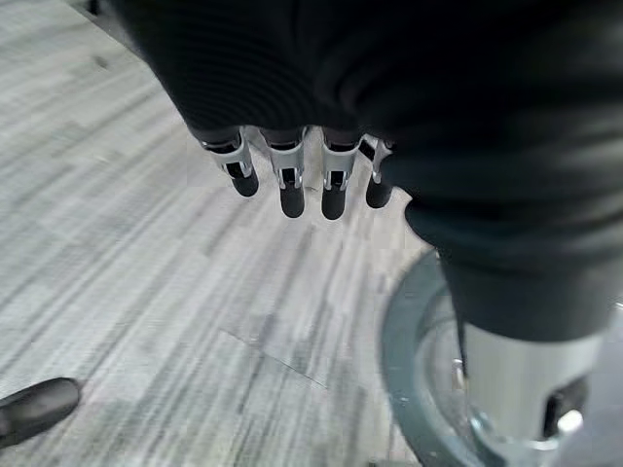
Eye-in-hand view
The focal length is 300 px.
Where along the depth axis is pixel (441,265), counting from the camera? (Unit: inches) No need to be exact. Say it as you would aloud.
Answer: Three inches
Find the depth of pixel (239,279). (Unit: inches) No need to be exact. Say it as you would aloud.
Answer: Twenty-six inches
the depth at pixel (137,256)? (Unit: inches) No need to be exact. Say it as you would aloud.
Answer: Twenty-two inches
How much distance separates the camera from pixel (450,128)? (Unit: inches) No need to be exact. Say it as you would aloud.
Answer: Two inches
